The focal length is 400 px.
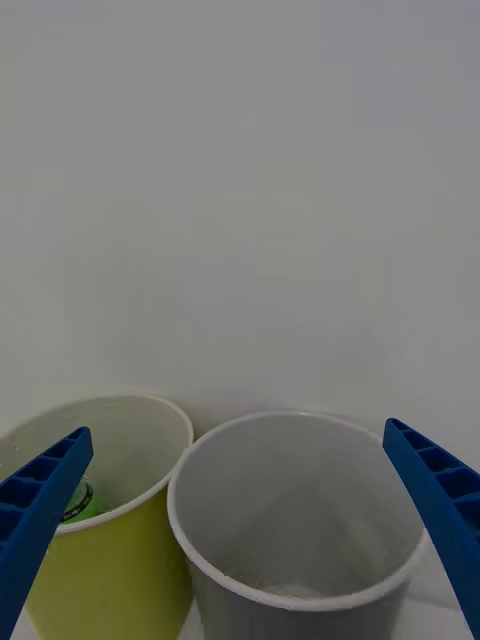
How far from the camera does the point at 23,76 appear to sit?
41.4 cm

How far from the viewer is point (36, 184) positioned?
444 millimetres

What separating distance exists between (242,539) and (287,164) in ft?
1.30

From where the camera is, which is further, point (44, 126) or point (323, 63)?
point (44, 126)

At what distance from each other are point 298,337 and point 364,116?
202mm

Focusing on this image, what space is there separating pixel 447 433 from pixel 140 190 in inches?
15.39

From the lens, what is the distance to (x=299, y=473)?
0.42 metres

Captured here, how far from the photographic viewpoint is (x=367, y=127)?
32.4cm

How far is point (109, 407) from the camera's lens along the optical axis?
48.0 cm

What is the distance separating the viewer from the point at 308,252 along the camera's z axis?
0.36 meters

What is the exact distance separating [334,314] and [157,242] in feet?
0.65

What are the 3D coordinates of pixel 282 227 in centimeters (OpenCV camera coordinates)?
(4.3, -8.9, 36.7)

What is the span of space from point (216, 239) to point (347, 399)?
0.21 meters

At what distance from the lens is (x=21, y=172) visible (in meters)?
0.45

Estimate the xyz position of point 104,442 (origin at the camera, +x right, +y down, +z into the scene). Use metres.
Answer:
(-0.163, 0.148, 0.486)

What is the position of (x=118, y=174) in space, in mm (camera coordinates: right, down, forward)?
(-123, -156, 411)

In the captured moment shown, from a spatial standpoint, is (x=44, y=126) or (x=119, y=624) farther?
(x=44, y=126)

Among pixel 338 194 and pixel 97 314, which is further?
pixel 97 314

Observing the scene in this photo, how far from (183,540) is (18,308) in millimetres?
372

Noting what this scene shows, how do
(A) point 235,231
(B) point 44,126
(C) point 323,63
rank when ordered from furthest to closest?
1. (B) point 44,126
2. (A) point 235,231
3. (C) point 323,63

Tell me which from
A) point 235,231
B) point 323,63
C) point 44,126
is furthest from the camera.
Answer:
point 44,126

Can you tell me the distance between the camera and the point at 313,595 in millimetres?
444

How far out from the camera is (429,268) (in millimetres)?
335
